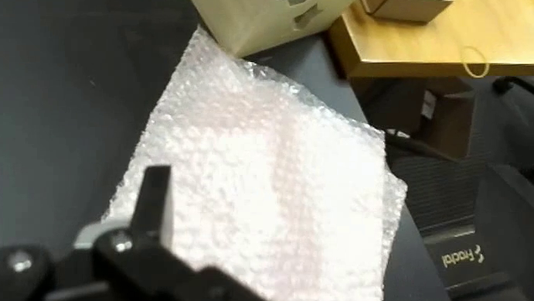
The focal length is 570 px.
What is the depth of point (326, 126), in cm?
53.0
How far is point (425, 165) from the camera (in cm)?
163.2
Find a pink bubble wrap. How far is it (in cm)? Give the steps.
Pixel: (251, 182)
Edges: (148, 122), (390, 250)
Apparent span = √((390 - 148)² + (250 - 122)²) = 274 px
Actual span ≈ 23.8 cm
Distance = focal length × actual span / apparent span = 570 × 23.8 / 274 = 49.5 cm
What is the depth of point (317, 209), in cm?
48.3
